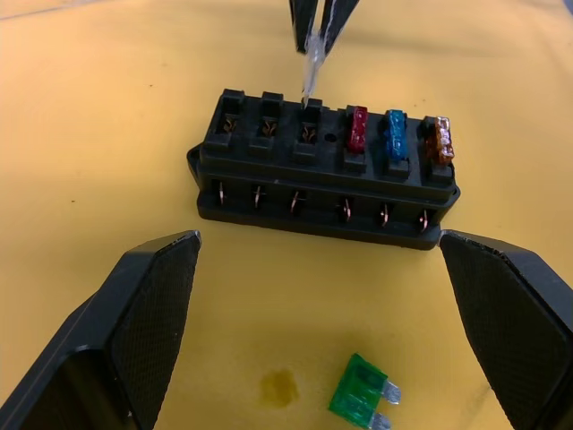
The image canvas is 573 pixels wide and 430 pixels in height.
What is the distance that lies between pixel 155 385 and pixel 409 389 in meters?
0.081

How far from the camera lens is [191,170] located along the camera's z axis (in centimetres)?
15.5

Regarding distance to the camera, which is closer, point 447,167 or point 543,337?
point 543,337

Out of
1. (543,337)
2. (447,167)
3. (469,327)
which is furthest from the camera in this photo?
(447,167)

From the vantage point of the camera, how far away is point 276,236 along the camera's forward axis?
0.144m

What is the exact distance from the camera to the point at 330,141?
133mm

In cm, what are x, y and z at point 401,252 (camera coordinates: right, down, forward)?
(4.6, 1.5, 14.2)

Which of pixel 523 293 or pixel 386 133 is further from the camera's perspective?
pixel 386 133

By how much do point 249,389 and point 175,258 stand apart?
2.17 inches

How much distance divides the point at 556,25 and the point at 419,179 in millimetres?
217

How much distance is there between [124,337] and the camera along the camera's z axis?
6.0cm

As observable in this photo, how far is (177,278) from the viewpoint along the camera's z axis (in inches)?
3.33

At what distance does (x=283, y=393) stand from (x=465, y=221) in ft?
0.333

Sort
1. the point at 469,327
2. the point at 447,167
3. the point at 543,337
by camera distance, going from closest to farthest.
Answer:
the point at 543,337, the point at 469,327, the point at 447,167

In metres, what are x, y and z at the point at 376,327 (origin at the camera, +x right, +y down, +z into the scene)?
(0.031, 0.040, 0.124)

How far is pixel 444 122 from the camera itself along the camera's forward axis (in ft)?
0.431

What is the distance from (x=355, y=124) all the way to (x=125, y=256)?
92 mm

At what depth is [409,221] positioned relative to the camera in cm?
13.8

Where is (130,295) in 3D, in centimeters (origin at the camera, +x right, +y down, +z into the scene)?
(-2.8, 1.5, 6.3)

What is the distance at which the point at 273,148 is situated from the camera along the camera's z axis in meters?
0.130

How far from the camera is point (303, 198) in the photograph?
0.440ft

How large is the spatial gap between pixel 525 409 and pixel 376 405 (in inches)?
1.98
